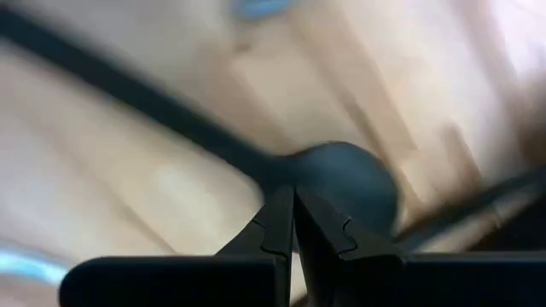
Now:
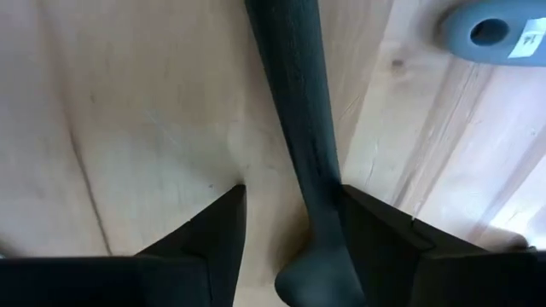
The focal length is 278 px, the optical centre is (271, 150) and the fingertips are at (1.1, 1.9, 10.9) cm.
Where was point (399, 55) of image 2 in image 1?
[233, 40]
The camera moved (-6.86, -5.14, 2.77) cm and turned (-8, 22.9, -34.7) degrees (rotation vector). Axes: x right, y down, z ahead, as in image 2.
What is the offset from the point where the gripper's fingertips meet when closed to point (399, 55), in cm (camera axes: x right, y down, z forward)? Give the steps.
In image 1: (233, 40)
Lens distortion: small
With the camera's turn undone = (233, 40) rotated by (8, -22.9, 34.7) degrees = (207, -57)
Parallax in x = 207 − 399 = -192 px
Pixels from centre = 207 − 271 = -64 px
Depth = (focal length × move right − pixels from centre × move ahead) / parallax = (278 × (-6.86) − (-64) × 2.77) / (-192) = (-1907.08 − (-177.28)) / (-192) = -1729.8 / (-192) = 9.0 cm
Right of the camera = (x − centre x) × depth / focal length = (399 − 271) × 9.0 / 278 = 4.1 cm
Down from the camera = (y − centre y) × depth / focal length = (55 − 150) × 9.0 / 278 = -3.1 cm
Offset = (right, down, depth) − fingertips = (4.1, -3.1, 9.0) − (1.1, 1.9, 10.9) = (3.0, -5.0, -1.9) cm
Would the fingertips close on that exact spot? no
